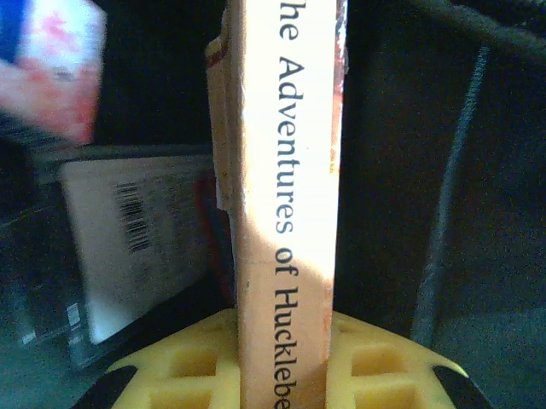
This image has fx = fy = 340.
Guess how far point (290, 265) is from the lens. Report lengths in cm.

about 6.2 cm

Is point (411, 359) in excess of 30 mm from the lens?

yes

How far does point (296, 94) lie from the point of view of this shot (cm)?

about 5.7 cm

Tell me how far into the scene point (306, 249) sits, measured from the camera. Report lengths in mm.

about 62 mm

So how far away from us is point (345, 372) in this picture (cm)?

about 6.3 cm

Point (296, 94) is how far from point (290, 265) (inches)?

about 1.2 in

